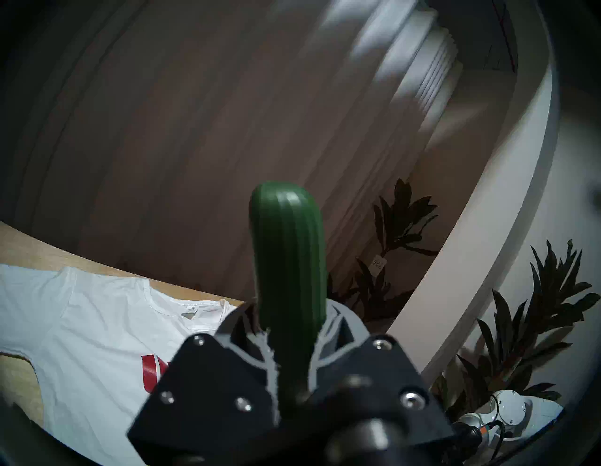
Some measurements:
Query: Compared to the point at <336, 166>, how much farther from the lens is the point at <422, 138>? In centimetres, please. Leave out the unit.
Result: 35.7
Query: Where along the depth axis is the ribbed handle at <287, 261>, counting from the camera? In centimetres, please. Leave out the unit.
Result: 8.4
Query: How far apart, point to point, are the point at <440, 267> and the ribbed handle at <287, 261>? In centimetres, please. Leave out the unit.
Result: 101.9
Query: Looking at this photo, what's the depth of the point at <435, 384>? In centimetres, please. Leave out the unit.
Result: 109.3
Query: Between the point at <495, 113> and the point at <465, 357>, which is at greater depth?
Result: point at <495, 113>
